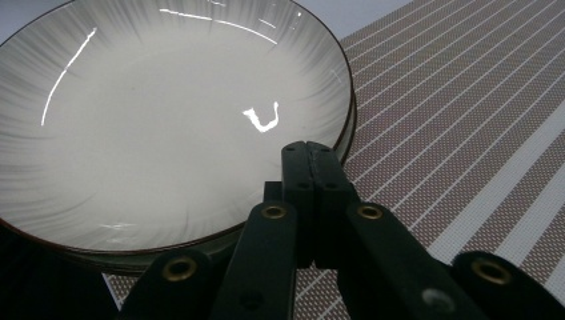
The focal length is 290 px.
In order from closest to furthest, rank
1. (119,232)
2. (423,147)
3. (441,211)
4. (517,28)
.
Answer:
(119,232) < (441,211) < (423,147) < (517,28)

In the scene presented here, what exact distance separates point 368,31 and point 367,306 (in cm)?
24.3

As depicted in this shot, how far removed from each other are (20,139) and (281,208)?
0.172 meters

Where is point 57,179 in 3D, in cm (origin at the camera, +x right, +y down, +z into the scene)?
(-11.9, 1.0, 15.2)

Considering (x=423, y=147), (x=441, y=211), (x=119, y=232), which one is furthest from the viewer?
(x=423, y=147)

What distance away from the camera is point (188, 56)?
20.2 cm

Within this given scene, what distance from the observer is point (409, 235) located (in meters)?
0.063

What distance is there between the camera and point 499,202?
0.159m

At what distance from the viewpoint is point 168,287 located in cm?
5.3

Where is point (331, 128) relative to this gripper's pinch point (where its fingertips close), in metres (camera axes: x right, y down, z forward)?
(0.018, -0.024, 0.049)

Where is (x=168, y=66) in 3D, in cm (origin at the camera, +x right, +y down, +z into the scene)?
(-7.8, -6.4, 19.8)

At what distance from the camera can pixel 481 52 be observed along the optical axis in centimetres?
23.5

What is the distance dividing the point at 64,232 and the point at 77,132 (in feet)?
0.253

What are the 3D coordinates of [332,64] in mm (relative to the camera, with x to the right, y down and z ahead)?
(30, -57, 173)

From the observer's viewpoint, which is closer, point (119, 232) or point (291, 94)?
point (119, 232)

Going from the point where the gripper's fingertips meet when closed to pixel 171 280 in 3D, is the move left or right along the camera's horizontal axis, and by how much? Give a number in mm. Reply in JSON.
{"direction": "left", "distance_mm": 30}

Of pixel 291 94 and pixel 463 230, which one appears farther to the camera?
pixel 291 94

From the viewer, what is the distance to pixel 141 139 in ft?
0.567

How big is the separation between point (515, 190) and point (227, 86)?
0.183 m

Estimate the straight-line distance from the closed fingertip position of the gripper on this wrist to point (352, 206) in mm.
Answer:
39

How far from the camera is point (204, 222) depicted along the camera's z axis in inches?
5.59

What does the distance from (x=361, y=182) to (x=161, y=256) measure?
0.419 feet

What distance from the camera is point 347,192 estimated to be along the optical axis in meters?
0.078

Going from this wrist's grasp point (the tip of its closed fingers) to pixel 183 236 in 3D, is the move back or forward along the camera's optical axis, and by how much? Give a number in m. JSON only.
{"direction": "forward", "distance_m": 0.021}

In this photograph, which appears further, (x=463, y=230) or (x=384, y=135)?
(x=384, y=135)

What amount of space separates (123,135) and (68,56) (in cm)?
6.9

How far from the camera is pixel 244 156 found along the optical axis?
6.58 inches
